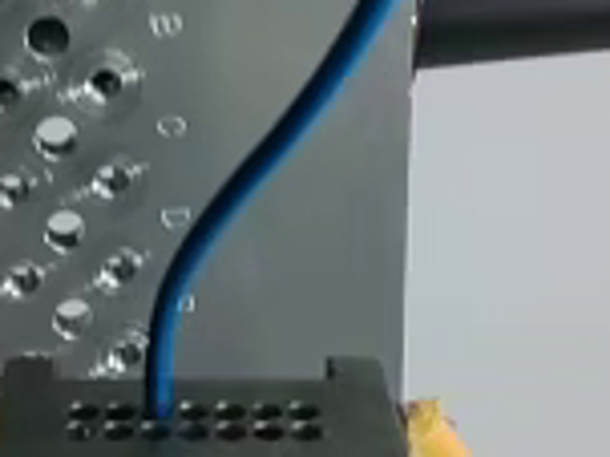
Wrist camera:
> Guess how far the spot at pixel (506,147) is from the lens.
The spot at pixel (506,147) sits about 31.2 cm away.
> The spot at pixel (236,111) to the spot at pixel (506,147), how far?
I'd say 9.4 cm.
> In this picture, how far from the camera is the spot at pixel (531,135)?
It's 31.1 cm away.
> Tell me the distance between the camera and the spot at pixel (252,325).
The camera is 26.1 cm from the spot at pixel (252,325).
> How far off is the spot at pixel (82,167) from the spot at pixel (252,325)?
About 5.2 cm apart.
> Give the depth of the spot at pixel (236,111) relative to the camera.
The depth is 24.3 cm.
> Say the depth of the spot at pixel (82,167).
It's about 23.9 cm away.
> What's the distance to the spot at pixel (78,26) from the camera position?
Depth: 22.9 cm.
